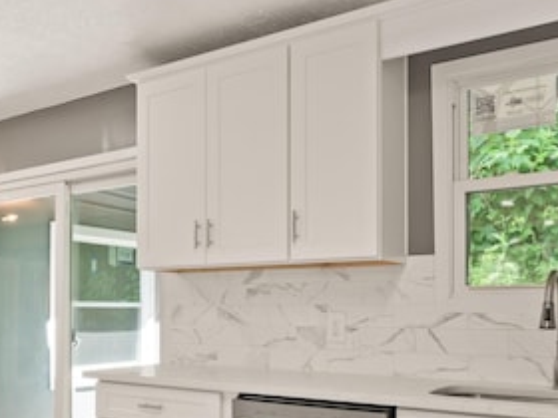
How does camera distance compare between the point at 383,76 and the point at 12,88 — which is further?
the point at 12,88

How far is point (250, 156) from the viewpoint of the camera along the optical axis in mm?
3032

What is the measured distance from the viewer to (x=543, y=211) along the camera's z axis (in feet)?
9.08

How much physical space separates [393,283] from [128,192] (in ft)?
5.91

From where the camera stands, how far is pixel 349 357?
2.99m

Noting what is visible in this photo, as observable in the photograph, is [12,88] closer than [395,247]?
No

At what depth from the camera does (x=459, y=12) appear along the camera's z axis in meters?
2.71

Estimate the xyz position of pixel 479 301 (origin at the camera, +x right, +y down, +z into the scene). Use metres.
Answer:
(0.79, 0.38, 2.76)

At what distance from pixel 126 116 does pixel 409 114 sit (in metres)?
1.68

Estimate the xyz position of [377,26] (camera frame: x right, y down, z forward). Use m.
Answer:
(0.38, -0.71, 2.83)

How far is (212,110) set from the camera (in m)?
3.16

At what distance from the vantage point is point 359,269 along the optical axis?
9.93 ft

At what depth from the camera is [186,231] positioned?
10.4 ft

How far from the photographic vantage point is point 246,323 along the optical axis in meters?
3.30

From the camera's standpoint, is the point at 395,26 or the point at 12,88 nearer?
the point at 395,26

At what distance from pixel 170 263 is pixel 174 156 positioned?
517 millimetres

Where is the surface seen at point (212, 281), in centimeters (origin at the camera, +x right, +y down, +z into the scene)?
(-35, 38, 343)

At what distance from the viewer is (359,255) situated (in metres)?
2.74

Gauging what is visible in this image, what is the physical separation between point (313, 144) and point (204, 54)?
75 cm

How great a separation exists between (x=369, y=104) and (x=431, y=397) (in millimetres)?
1183

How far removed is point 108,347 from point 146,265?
97cm
